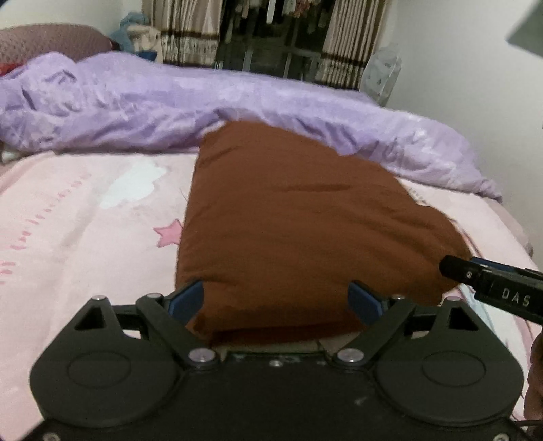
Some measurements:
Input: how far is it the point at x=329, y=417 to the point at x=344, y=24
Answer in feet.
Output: 9.2 ft
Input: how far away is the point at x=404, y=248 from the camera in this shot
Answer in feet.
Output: 0.6 ft
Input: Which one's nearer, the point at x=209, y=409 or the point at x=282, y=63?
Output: the point at x=209, y=409
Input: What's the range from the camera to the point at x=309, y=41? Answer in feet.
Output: 9.5 ft
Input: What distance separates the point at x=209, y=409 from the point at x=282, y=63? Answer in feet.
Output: 13.1 ft
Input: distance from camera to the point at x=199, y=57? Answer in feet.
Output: 6.2 ft
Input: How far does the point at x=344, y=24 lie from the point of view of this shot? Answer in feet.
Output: 6.2 ft
